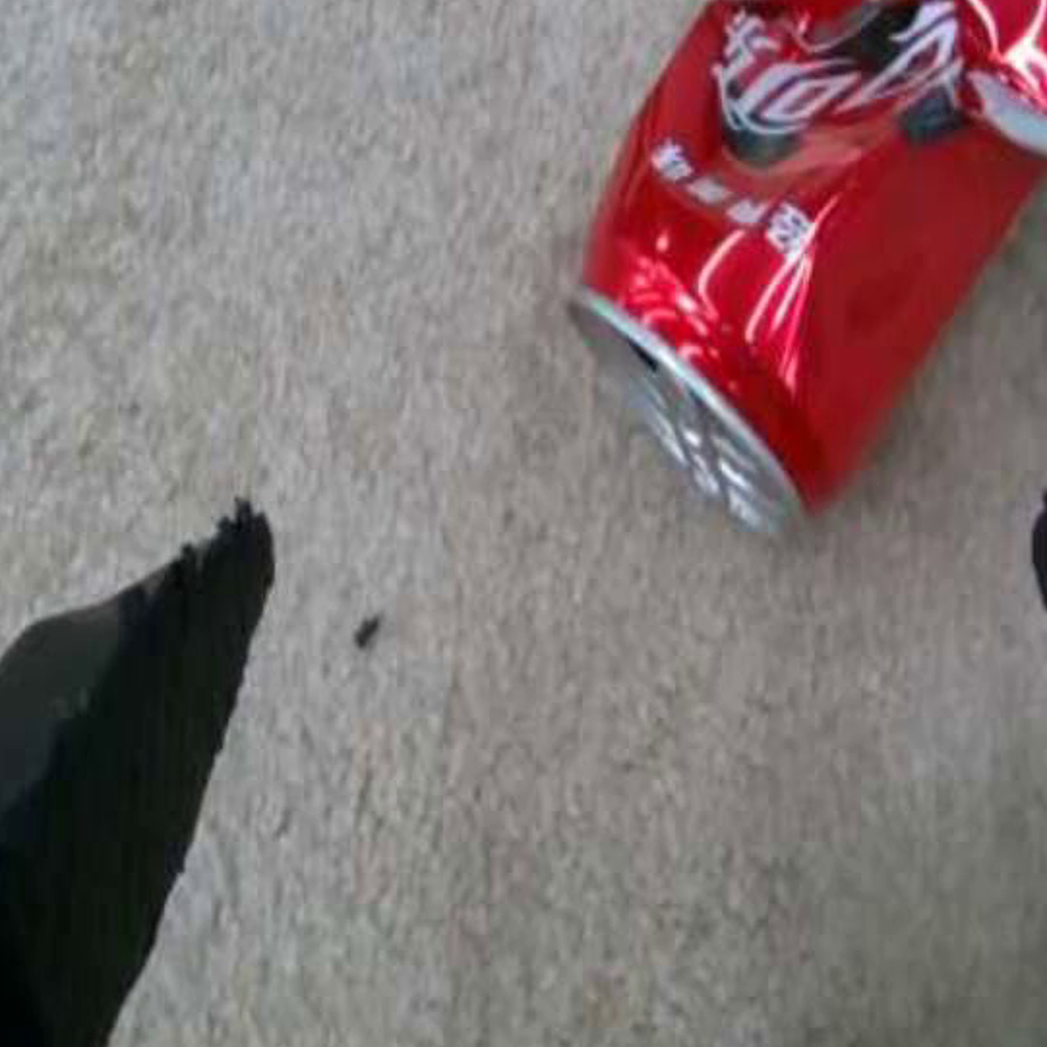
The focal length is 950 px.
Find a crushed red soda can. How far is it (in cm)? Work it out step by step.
Location: (837, 260)
Endpoints: (678, 43), (1009, 233)
Span in pixels = sqrt((1009 - 678)**2 + (233 - 43)**2) = 382 px
Physical span ~ 6.1 cm
Depth = focal length * physical span / span in pixels = 950 * 6.1 / 382 = 15.2 cm
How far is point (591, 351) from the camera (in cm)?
18.4
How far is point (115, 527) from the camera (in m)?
0.203
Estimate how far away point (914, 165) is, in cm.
14.7
